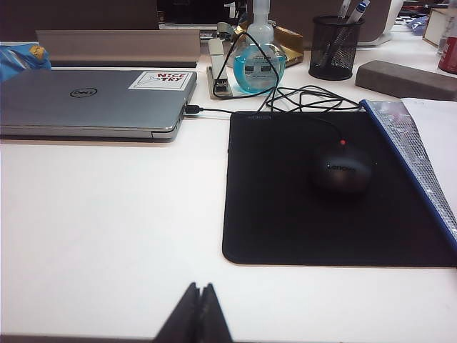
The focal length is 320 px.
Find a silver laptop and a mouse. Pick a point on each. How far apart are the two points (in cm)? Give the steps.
Silver laptop: at (94, 103), depth: about 47.8 cm
Mouse: at (341, 167), depth: about 32.3 cm
Difference across the image: about 32.5 cm
Depth difference = 47.8 - 32.3 = 15.5 cm
Distance = sqrt(difference across the image^2 + depth difference^2) = sqrt(32.5^2 + 15.5^2) = 36.0 cm
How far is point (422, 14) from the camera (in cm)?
103.7
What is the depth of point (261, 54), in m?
0.528
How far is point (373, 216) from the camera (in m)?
0.304
